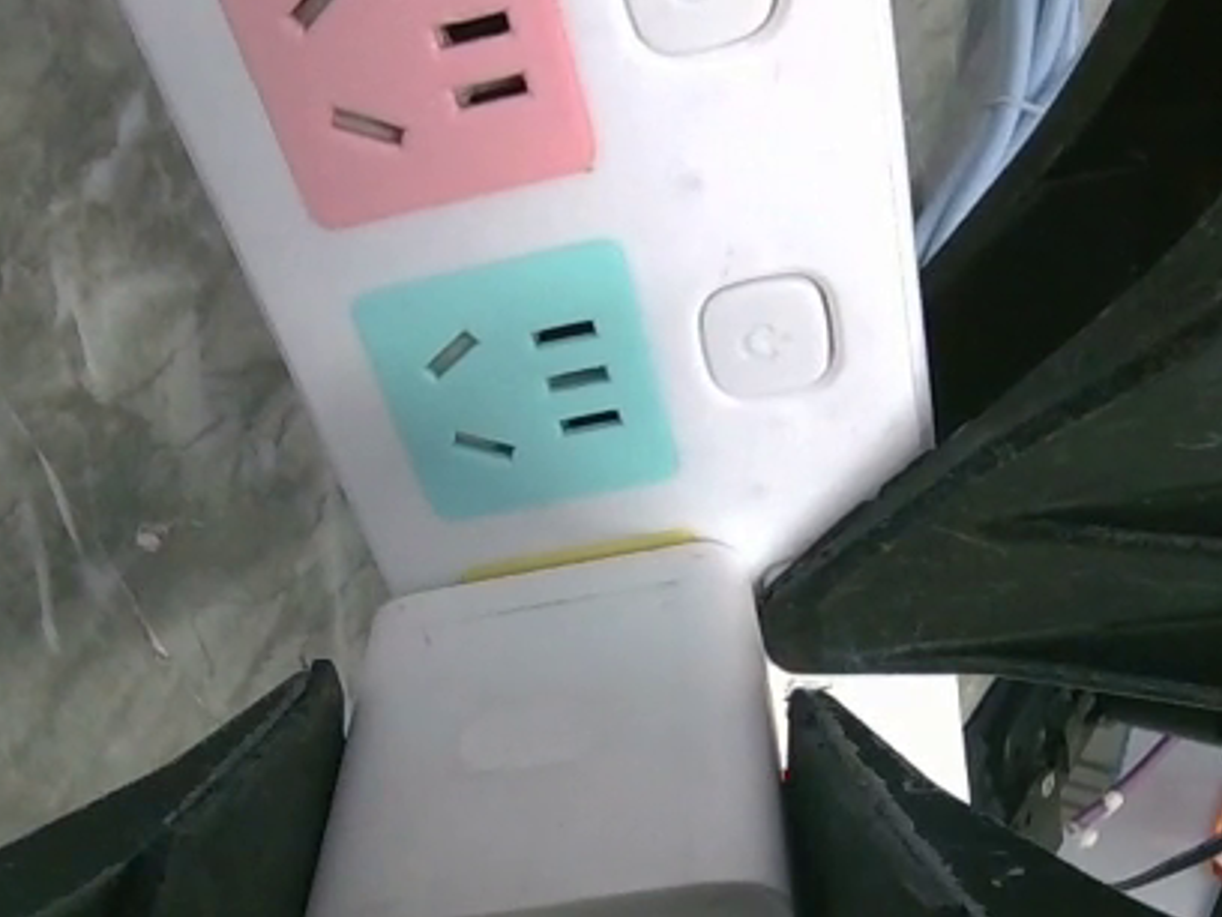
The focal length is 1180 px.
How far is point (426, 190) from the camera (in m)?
0.125
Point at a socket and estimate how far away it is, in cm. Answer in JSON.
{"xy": [513, 367], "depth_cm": 13.8}
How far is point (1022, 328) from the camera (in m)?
0.170
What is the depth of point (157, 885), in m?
0.084
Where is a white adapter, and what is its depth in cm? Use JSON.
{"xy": [552, 879], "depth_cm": 11.7}
